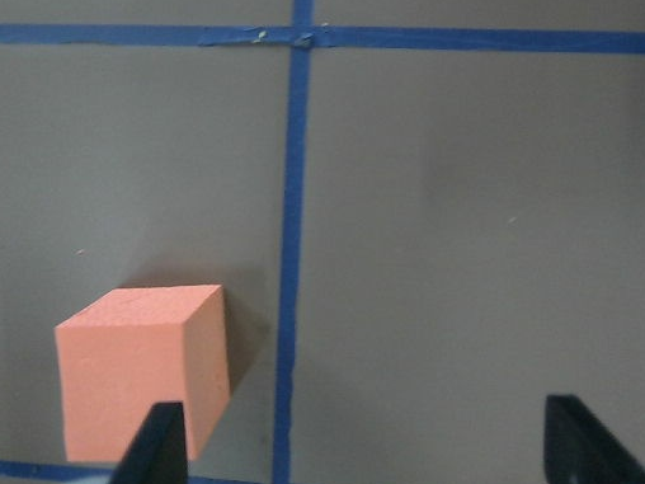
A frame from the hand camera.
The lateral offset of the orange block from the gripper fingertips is 0.086 metres left.
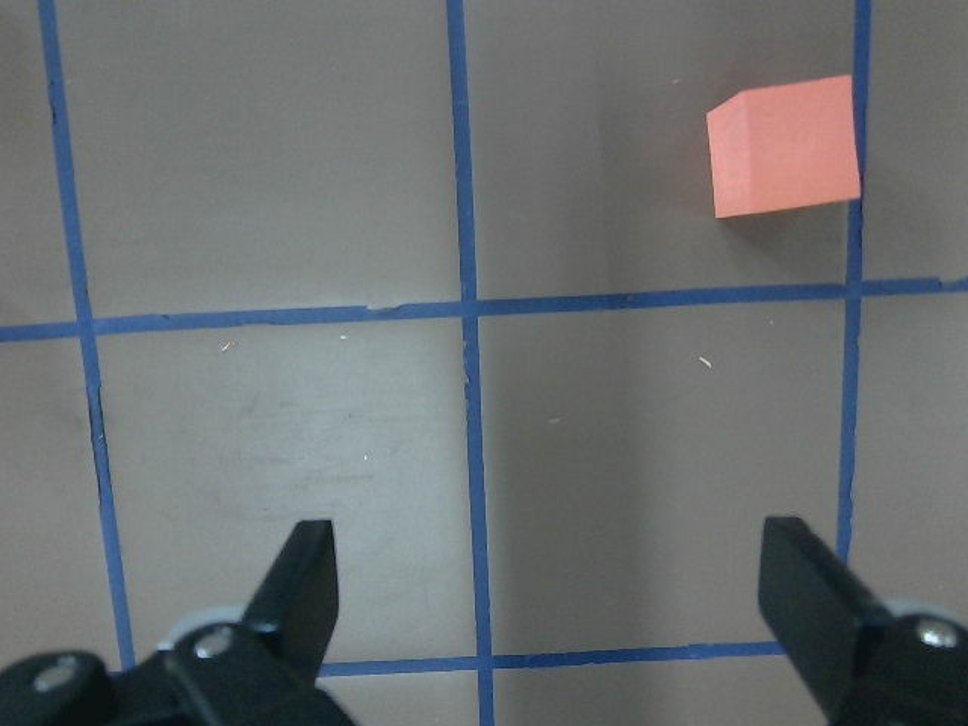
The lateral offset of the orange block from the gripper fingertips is 0.132 metres right.
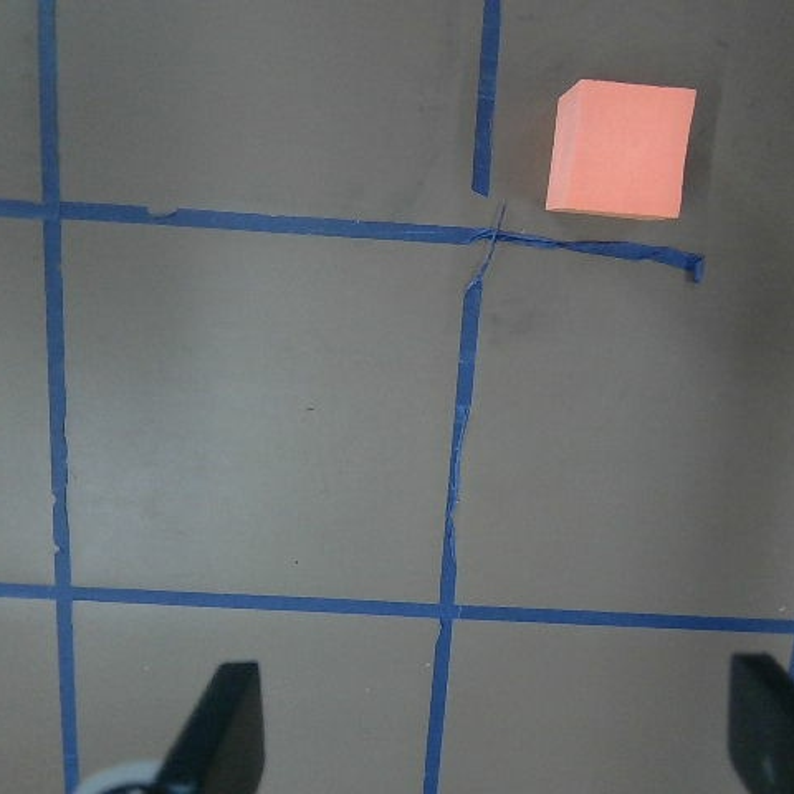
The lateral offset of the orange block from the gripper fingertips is 0.077 metres right.
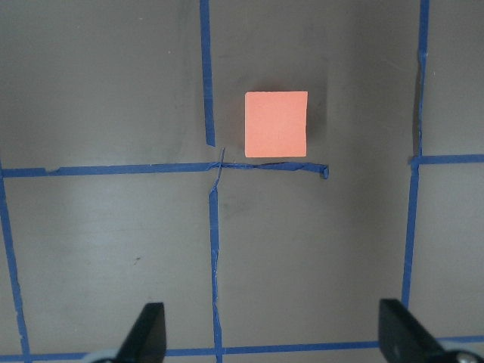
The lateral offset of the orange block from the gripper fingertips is 0.016 metres right.
